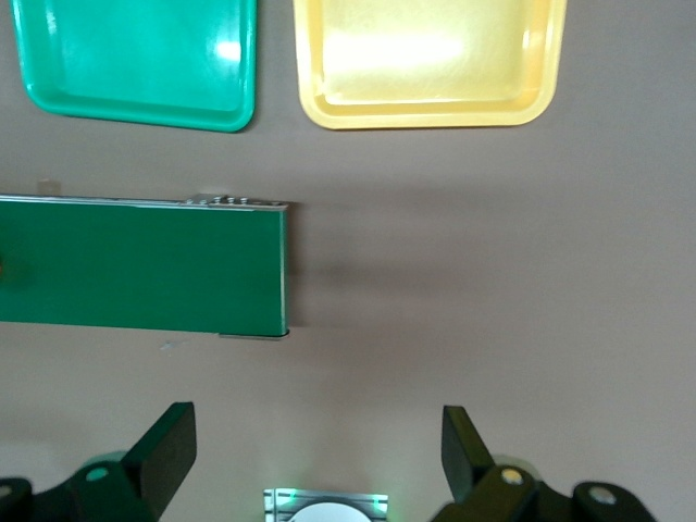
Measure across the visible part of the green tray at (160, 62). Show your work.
True span: about 25.3 cm
Edge pixels: (21, 65), (255, 65)
Span in pixels = 255 - 21 = 234 px
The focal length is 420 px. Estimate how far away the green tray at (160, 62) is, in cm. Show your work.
Distance = focal length * true span / span in pixels = 420 * 25.3 / 234 = 45.4 cm
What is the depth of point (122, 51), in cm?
46.1
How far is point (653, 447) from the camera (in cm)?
60.6
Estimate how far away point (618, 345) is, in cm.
55.4
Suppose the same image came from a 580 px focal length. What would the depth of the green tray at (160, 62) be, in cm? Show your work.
Distance = focal length * true span / span in pixels = 580 * 25.3 / 234 = 62.7 cm
